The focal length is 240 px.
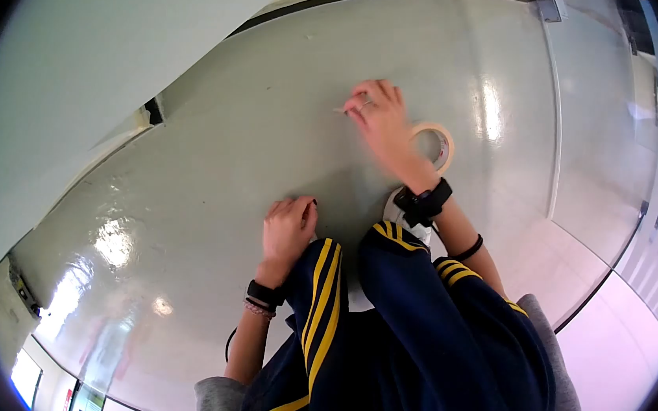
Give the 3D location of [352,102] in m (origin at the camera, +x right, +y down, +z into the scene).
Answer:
(0.033, -0.145, 0.318)

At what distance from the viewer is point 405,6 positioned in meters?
0.287

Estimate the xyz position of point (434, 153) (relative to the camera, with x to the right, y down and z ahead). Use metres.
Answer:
(0.191, -0.093, 0.400)

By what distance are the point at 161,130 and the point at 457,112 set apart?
1.745 feet

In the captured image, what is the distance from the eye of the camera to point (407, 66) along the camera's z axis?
33.7 centimetres

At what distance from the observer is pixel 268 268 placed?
348 millimetres

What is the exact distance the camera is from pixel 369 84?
29.1cm

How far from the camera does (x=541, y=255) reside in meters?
0.558

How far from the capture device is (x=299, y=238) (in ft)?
1.183

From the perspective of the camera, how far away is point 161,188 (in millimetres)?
379

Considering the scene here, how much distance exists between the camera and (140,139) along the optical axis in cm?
32.3

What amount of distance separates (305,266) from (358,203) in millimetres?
151

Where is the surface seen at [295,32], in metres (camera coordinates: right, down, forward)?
(-0.052, -0.258, 0.292)

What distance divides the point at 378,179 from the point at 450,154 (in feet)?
0.456

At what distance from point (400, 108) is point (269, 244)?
10.81 inches

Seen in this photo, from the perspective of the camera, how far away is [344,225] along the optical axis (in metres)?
0.441
